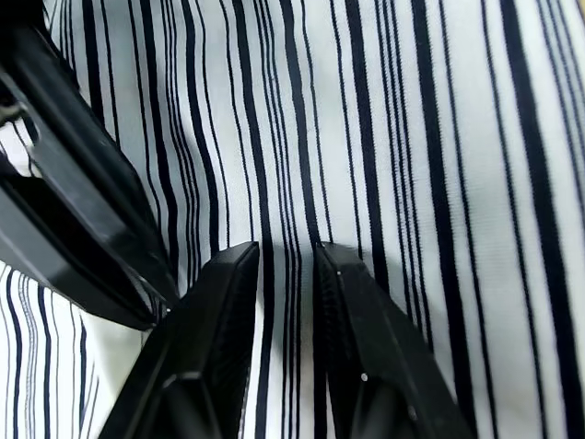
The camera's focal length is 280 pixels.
[INFO] distance camera to pixel column 551, row 86: 2.9 inches
[INFO] pixel column 23, row 51 to pixel column 124, row 241 dist: 2.3 inches
[INFO] distance from camera to pixel column 424, row 14: 3.4 inches
